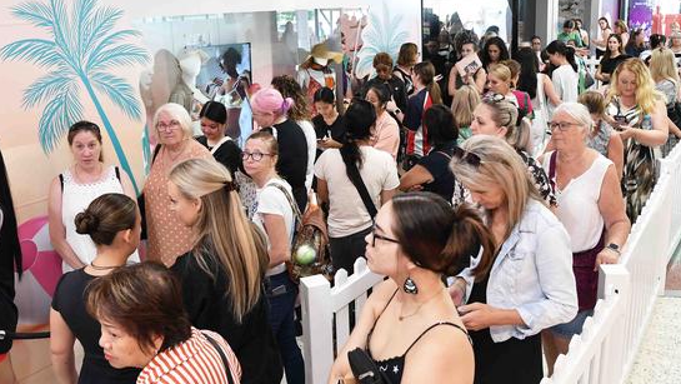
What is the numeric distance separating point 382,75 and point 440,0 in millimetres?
2407

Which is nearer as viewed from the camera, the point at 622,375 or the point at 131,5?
the point at 622,375

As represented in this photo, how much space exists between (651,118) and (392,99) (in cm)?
255

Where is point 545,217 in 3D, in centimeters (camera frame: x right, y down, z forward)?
(66, 8, 218)

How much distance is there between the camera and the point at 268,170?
10.3ft

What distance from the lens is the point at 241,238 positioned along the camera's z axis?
7.21 feet

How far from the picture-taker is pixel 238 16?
5120 mm

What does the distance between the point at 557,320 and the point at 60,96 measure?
2.94 m

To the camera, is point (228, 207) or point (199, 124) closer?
point (228, 207)

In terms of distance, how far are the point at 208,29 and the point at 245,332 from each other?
317 centimetres

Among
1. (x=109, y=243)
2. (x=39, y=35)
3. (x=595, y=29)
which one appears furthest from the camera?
(x=595, y=29)

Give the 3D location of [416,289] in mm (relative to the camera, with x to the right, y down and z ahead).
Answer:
(185, 237, 1646)

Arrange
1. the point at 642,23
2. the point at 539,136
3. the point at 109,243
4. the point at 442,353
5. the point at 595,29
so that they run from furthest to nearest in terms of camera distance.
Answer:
the point at 642,23
the point at 595,29
the point at 539,136
the point at 109,243
the point at 442,353

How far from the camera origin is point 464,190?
9.87 feet

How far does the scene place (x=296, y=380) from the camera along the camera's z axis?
3.35m

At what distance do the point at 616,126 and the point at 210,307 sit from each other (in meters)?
3.10

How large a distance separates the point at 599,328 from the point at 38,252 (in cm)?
300

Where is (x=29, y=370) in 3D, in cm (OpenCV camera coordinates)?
(-177, 102, 385)

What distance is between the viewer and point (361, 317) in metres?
1.84

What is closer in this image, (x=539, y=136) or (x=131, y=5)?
(x=131, y=5)

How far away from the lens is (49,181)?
3800mm

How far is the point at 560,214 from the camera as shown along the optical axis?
9.47ft

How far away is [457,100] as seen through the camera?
4.55 m
